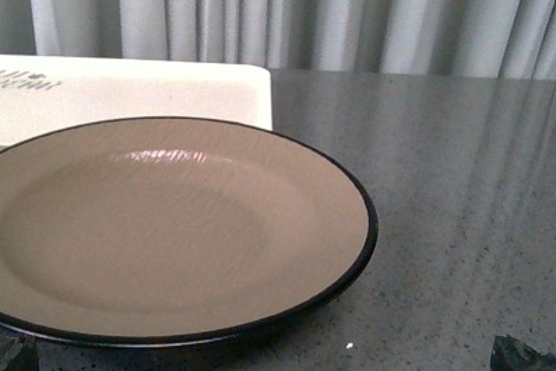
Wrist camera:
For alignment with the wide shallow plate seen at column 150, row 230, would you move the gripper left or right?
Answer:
Left.
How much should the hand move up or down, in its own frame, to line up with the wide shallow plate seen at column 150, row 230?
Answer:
Down: 3.8 in.
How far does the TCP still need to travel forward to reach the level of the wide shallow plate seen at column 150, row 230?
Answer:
About 8.2 in.
